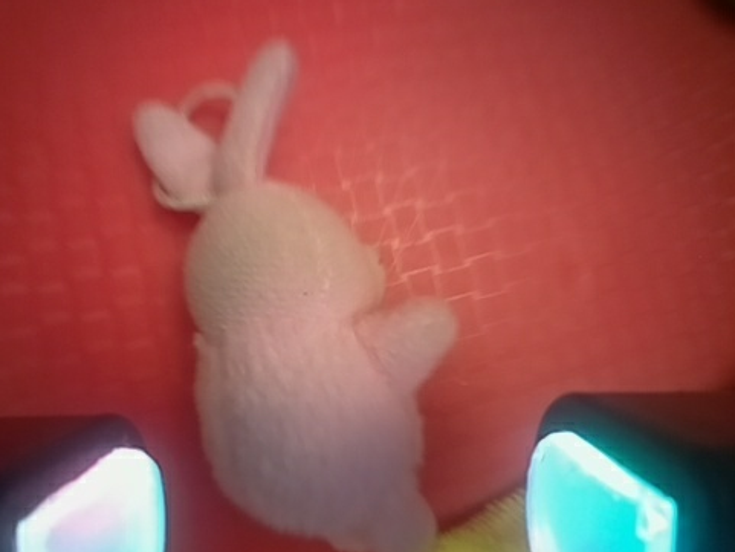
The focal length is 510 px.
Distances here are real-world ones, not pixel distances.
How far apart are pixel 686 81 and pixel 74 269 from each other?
17.8 cm

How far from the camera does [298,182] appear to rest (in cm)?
12.2

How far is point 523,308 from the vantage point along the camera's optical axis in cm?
13.1

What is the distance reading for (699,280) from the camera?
0.469ft

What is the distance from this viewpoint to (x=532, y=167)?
0.136 metres

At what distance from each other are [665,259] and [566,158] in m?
0.040

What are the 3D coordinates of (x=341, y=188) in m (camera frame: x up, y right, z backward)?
(0.022, -0.006, -0.125)

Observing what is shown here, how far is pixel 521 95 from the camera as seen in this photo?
138 mm

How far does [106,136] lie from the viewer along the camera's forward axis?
0.114 m

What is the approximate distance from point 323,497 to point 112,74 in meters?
0.107

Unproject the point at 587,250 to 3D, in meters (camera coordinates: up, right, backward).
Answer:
(0.007, 0.059, -0.137)

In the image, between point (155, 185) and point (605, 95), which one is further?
point (605, 95)

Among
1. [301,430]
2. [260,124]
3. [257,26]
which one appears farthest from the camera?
[257,26]

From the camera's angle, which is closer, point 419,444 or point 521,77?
point 419,444

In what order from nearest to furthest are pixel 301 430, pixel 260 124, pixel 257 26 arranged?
pixel 301 430
pixel 260 124
pixel 257 26

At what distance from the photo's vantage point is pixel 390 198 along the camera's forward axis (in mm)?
127

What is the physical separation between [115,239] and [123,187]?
13 millimetres

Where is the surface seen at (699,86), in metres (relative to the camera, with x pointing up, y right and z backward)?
(0.057, 0.101, -0.151)

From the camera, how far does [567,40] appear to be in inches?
5.61

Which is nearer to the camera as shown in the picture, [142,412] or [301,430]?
[301,430]

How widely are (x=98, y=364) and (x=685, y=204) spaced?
0.161 meters

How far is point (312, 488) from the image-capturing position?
0.082m
